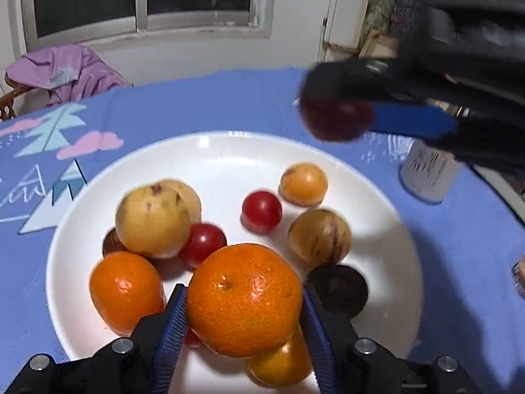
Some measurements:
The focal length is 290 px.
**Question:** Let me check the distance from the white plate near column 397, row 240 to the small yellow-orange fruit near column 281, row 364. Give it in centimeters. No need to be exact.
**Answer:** About 14 centimeters apart.

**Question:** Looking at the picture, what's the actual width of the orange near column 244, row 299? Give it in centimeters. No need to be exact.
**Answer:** About 4 centimeters, judging by the image.

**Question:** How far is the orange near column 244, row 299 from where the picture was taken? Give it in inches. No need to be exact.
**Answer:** Its depth is about 4 inches.

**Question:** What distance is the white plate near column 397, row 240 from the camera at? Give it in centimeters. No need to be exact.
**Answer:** The camera is 20 centimeters from the white plate near column 397, row 240.

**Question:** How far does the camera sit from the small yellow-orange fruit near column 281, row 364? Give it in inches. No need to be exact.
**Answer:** It's roughly 5 inches from the lens.

